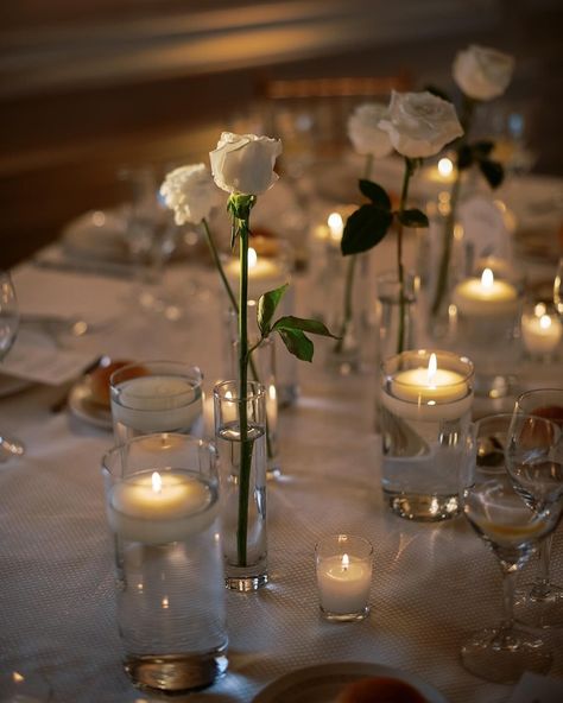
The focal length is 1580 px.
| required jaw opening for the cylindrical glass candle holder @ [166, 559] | 7 cm |
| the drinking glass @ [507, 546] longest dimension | 20 cm |
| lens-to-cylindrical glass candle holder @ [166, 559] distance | 112 cm |
